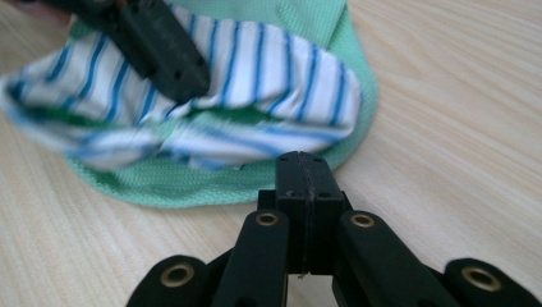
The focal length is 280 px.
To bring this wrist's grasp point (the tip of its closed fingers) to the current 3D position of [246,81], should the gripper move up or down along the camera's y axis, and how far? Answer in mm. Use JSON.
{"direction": "up", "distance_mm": 38}

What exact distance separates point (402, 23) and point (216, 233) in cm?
17.2

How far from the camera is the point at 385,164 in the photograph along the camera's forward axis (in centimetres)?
13.8

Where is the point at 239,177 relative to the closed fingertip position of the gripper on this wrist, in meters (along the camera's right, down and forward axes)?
(-0.022, 0.004, 0.006)

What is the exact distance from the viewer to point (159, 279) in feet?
0.172

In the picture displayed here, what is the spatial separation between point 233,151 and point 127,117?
0.168ft

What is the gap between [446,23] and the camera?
0.579 ft

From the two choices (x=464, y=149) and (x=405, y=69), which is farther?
(x=405, y=69)

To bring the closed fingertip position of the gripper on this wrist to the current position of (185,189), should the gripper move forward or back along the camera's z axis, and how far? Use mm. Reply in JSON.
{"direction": "forward", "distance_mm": 24}

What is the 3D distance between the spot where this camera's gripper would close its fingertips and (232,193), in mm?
28

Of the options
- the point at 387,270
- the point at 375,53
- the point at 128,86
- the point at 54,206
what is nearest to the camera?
the point at 387,270

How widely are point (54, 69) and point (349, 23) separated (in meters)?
0.160

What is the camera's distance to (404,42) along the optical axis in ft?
0.566

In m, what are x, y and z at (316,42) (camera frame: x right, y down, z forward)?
(0.027, -0.066, 0.166)

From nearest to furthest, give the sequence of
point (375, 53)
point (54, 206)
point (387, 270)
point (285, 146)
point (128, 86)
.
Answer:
point (387, 270)
point (285, 146)
point (128, 86)
point (54, 206)
point (375, 53)

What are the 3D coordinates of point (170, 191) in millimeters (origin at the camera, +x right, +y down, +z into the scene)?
(-49, 19, 137)

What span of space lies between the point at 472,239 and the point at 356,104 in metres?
0.080

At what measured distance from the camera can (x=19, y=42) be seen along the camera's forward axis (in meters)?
0.209

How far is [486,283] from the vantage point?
1.98 inches

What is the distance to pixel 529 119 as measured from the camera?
0.142m

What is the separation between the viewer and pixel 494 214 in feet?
0.405

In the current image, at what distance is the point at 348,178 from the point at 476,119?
0.076 metres

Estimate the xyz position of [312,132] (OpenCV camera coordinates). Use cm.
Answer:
(1.5, -0.8, 10.2)

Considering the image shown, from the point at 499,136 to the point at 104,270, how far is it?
203 mm

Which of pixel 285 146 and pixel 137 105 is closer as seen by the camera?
pixel 285 146

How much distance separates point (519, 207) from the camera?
0.124m

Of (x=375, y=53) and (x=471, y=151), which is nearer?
(x=471, y=151)
